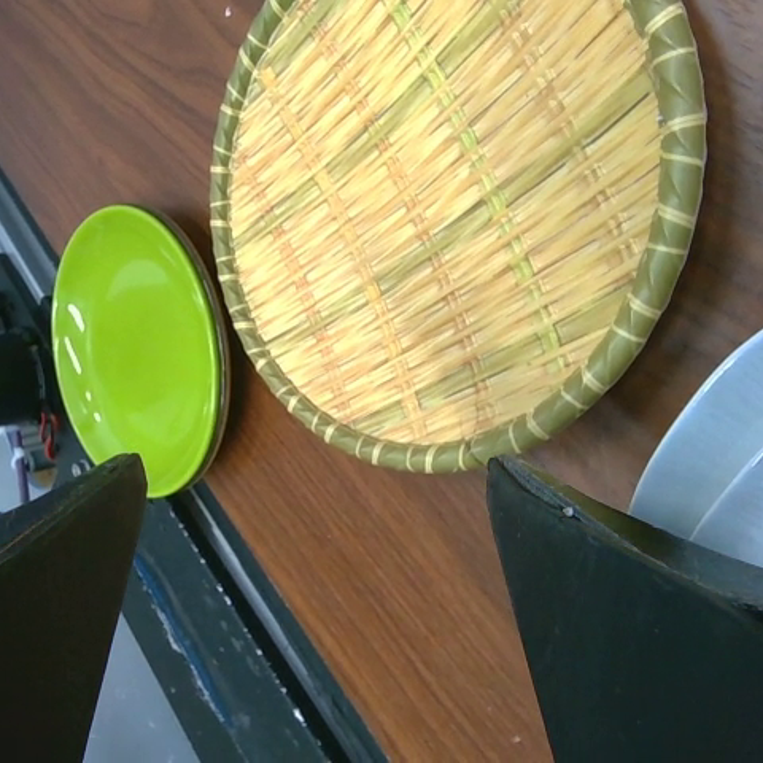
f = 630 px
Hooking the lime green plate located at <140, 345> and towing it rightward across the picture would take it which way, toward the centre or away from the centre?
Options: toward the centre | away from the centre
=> toward the centre
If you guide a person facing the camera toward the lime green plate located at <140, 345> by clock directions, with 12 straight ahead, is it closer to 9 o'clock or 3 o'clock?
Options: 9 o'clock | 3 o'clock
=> 3 o'clock
